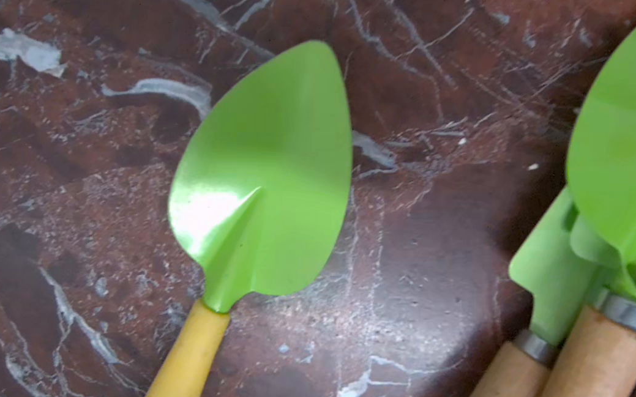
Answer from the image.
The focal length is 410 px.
Q: What's the front-to-back distance from the point at x=607, y=149 to the point at x=464, y=304, relative to the camera? A rough figure will do. Don't use digits.
A: Four centimetres
Q: distance from camera to the lone green shovel near x=269, y=183? A rough figure will do. Don't use digits.
A: Seventeen centimetres
Q: From this vantage point, how far off is the point at x=157, y=240? A rough figure will do. Don't use digits.
A: Nineteen centimetres
Q: The point at x=607, y=149 and the lone green shovel near x=269, y=183: distance? A rough figure will do. Don't use digits.
A: Thirteen centimetres
Q: Need depth of the point at x=243, y=185 from the camera. A rough figure will do. Don't use digits.
A: Seventeen centimetres
Q: What's the distance from my viewpoint to the point at x=511, y=107? A rough figure will do. Don't use digits.
A: Seventeen centimetres
Q: How far away from the viewer does the point at x=285, y=236 sit? A rough figure will do. Don't use digits.
A: Eighteen centimetres
